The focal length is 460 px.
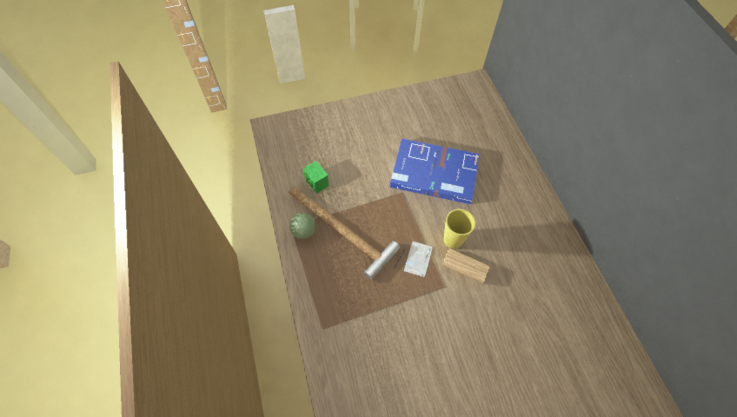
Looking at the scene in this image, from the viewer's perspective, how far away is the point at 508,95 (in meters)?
1.38

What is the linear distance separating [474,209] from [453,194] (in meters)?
0.07

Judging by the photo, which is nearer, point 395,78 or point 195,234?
point 195,234

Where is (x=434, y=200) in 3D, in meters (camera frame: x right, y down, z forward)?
(0.179, -0.023, 1.252)

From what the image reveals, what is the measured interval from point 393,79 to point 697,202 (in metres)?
2.04

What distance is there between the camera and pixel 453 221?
1161 millimetres

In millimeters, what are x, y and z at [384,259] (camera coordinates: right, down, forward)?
(40, 126, 1136)

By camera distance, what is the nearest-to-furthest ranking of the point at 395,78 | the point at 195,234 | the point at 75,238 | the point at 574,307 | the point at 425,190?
the point at 574,307, the point at 425,190, the point at 195,234, the point at 75,238, the point at 395,78

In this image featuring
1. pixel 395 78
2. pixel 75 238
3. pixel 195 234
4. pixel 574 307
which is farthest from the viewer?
pixel 395 78

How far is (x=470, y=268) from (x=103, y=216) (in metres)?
1.88

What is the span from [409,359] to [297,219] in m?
0.43

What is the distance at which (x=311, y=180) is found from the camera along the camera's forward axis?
121.9 cm

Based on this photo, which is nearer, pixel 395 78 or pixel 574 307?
pixel 574 307

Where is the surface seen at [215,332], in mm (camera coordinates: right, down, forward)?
(-458, 372, 1377)

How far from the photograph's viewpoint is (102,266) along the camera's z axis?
209.5 cm

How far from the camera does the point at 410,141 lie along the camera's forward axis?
1.31m

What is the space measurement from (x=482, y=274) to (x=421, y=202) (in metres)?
0.25

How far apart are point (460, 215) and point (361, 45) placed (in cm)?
196.8

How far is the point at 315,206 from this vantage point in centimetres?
120.6

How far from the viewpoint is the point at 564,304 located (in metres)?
1.11

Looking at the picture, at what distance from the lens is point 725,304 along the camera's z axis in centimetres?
82.1

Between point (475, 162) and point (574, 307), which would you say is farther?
point (475, 162)

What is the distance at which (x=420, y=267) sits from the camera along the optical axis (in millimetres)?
1153
